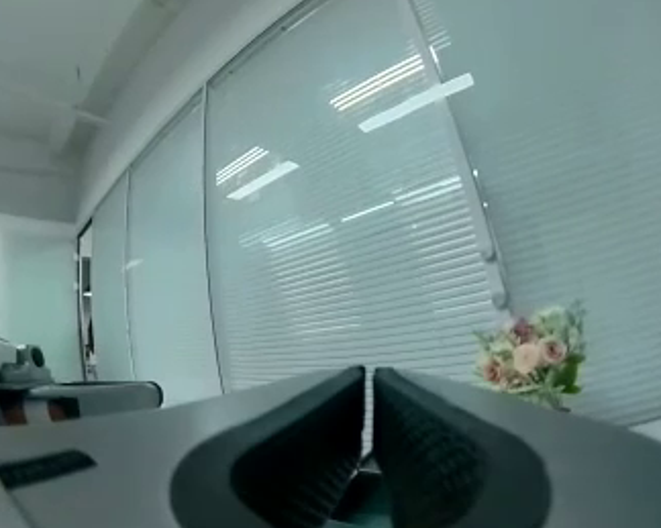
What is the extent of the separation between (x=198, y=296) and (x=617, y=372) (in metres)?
1.46

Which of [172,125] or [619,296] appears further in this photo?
[172,125]

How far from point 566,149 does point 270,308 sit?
0.99 m

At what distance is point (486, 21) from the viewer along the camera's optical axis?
61.3 centimetres

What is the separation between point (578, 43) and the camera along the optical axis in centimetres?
47.5

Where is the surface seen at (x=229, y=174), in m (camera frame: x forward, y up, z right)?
(1.255, 0.370, -0.435)

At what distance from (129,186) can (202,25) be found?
4.069 ft

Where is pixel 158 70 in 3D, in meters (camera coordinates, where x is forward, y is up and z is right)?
(1.950, 1.416, -1.371)

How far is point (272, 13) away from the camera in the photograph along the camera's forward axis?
1.15 metres

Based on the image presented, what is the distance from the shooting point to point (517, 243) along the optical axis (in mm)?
607

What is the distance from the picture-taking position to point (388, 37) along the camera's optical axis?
80.5 centimetres

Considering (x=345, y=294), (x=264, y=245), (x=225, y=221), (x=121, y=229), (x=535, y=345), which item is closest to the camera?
(x=535, y=345)

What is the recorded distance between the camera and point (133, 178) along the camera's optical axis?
2028mm

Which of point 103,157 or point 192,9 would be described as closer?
point 192,9

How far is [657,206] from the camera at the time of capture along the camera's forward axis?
0.41 m

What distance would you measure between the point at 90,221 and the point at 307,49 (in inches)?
120.06

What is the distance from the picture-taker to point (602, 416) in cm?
48.6

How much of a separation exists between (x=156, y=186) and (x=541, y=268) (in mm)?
1962

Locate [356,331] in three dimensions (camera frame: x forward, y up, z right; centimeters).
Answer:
(87.1, -19.1, 7.0)

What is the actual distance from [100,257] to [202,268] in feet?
6.03

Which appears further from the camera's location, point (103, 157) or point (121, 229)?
point (103, 157)

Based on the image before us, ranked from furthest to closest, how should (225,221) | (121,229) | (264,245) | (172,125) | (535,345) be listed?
(121,229), (172,125), (225,221), (264,245), (535,345)

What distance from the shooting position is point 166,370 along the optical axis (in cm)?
157.4
